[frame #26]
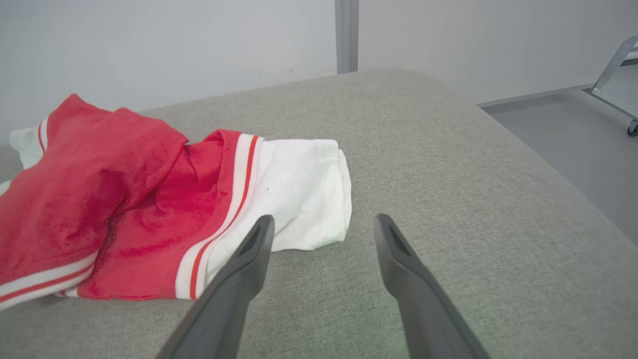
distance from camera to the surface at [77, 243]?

Close to 144mm.

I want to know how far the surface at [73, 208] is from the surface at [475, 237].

I'd say 260mm.

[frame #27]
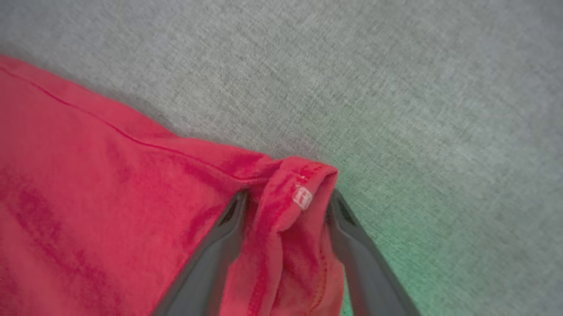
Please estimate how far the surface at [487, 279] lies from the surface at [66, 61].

Just about 242mm.

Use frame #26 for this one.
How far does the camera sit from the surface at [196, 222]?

It's 181mm away.

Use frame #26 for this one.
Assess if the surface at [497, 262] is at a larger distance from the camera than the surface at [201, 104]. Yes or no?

no

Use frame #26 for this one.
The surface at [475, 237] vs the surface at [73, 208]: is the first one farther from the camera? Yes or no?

yes

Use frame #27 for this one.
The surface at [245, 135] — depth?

It's about 105mm away.

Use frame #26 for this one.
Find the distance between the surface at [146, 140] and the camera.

Around 173mm.

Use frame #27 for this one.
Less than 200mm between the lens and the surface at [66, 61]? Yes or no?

yes

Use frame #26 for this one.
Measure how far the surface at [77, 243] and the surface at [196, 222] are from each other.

They're about 68mm apart.

